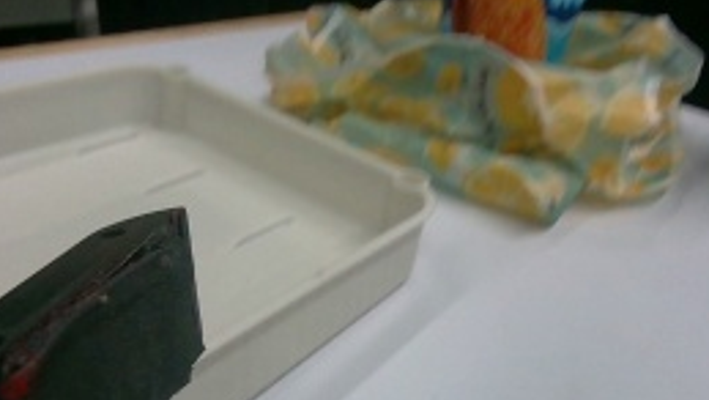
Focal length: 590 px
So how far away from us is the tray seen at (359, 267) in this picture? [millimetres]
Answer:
216
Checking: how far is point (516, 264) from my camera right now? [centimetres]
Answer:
28.2
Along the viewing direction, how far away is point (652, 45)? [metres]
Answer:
0.406
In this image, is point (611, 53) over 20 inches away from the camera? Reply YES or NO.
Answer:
NO.
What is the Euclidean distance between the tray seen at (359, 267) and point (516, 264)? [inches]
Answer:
4.0
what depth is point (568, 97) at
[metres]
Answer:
0.309
